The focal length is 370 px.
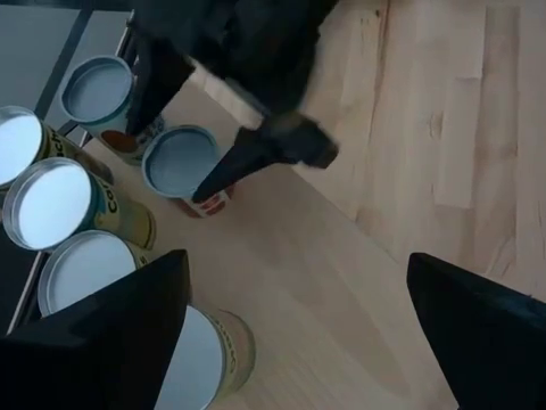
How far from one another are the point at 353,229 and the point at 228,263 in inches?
4.37

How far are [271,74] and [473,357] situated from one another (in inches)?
7.60

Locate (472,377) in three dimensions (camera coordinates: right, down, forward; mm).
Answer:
(44, 38, 79)

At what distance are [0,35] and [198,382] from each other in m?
2.382

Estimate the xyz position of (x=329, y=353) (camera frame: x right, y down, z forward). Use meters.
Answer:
(0.044, 0.115, 0.284)

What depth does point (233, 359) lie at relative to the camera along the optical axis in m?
0.223

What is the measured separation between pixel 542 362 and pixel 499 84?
538mm

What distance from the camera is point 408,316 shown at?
0.286 m

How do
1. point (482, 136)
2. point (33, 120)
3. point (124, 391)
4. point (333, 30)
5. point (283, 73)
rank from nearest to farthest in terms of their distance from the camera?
point (124, 391), point (283, 73), point (33, 120), point (482, 136), point (333, 30)

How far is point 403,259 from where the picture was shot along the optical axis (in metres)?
0.440

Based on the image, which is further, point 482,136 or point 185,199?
point 482,136

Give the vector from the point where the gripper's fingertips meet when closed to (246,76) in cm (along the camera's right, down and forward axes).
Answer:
(-2.7, -9.8, 11.6)

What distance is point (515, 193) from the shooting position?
44.6 centimetres

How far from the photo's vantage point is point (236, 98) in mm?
543

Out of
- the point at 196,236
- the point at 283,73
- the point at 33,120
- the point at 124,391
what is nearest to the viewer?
the point at 124,391

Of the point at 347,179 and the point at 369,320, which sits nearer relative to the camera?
the point at 369,320

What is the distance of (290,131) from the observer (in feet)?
0.696

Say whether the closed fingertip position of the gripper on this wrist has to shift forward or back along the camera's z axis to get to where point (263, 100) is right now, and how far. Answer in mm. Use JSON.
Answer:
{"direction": "forward", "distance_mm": 125}

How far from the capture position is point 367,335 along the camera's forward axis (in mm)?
285

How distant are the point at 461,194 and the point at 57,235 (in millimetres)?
434

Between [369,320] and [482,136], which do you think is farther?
[482,136]

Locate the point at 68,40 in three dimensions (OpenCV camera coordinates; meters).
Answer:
(-1.013, -0.815, 1.817)

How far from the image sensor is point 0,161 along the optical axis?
0.878 ft

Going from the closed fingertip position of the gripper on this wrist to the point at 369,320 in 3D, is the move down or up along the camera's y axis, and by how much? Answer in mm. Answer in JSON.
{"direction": "down", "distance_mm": 71}

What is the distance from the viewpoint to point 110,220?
0.262 meters

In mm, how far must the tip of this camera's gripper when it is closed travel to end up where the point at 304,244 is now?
206

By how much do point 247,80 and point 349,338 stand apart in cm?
20.5
